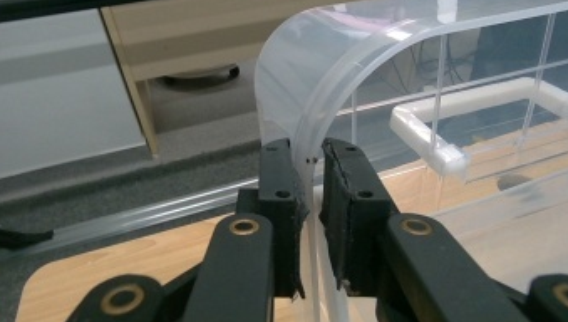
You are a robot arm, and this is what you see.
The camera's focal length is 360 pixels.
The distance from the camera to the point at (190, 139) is 1.511 m.
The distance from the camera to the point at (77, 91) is 1.173 m.
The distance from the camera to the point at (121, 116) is 1.279 m.
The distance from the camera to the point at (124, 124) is 1.306 m.
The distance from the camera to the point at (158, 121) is 1.625 m.
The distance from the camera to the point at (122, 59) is 1.180 m.
